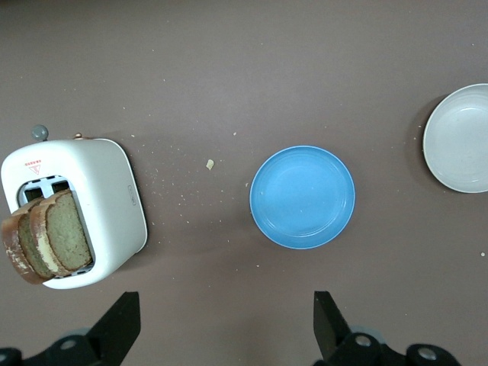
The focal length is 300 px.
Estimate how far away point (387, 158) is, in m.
0.565
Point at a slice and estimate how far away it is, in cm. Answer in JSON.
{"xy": [62, 244], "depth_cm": 38.7}
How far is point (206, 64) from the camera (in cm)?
54.4
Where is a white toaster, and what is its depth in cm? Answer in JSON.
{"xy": [92, 167], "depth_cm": 43.7}
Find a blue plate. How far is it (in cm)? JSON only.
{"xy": [302, 196], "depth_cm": 57.3}
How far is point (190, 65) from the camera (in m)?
0.545
